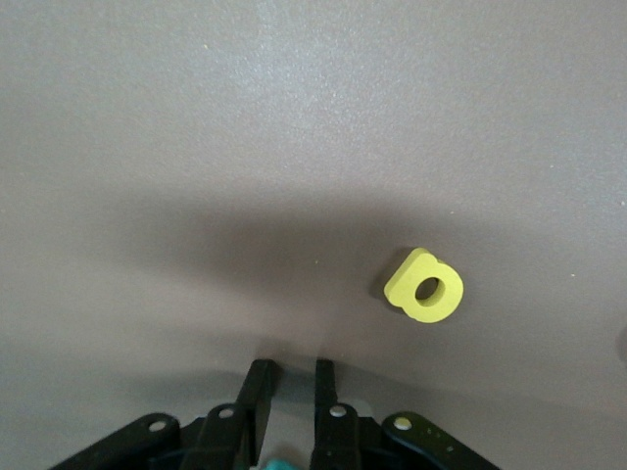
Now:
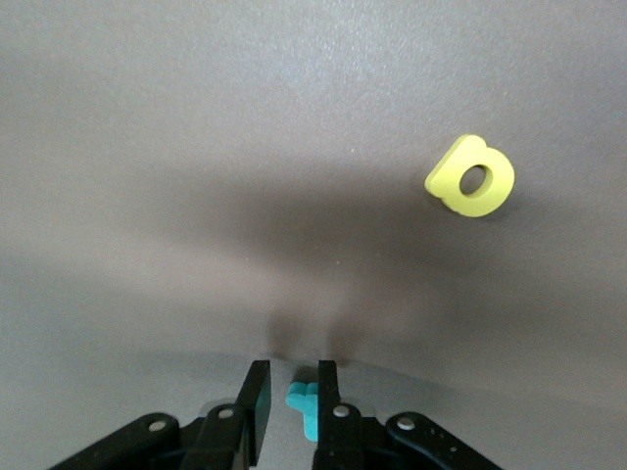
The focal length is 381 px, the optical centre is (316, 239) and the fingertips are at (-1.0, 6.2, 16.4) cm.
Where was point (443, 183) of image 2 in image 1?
[400, 294]
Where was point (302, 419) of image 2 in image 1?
out of view
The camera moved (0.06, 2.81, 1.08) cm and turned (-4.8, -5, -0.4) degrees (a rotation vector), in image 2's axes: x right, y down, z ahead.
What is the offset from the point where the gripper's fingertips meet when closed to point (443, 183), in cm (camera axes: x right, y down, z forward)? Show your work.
In image 1: (400, 294)
Lens distortion: small
Corrected for the turn = (400, 294) rotated by (4.8, 5, 0.4) degrees = (434, 263)
Disparity in y = 263 - 183 = 80 px
Pixels from centre = 263 - 239 = 24 px
Depth = (focal length * move down - pixels from centre * move ahead) / disparity = (381 * 2.81 - 24 * 1.08) / 80 = (1070.61 - 25.92) / 80 = 1044.69 / 80 = 13.1 cm
Right of the camera = (x - centre x) * depth / focal length = (443 - 316) * 13.1 / 381 = 4.4 cm
Down from the camera = (y - centre y) * depth / focal length = (183 - 239) * 13.1 / 381 = -1.9 cm
From the fingertips = (right, down, depth) - fingertips = (4.4, -1.9, 13.1) - (-1.0, 6.2, 16.4) = (5.4, -8.1, -3.3) cm
Between the fingers? no
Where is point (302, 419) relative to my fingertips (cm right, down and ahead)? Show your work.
In image 1: out of view, so can't triangulate
Depth: about 17.3 cm
Right of the camera = (x - centre x) * depth / focal length = (302 - 316) * 17.3 / 381 = -0.6 cm
Down from the camera = (y - centre y) * depth / focal length = (419 - 239) * 17.3 / 381 = 8.2 cm
From the fingertips = (right, down, depth) - fingertips = (-0.6, 8.2, 17.3) - (-1.0, 6.2, 16.4) = (0.4, 2.0, 0.9) cm
Between the fingers? no
